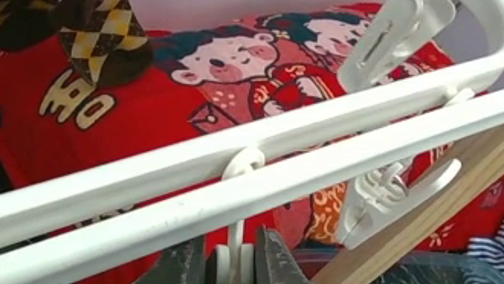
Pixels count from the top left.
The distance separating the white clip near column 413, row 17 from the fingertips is 0.104 m.
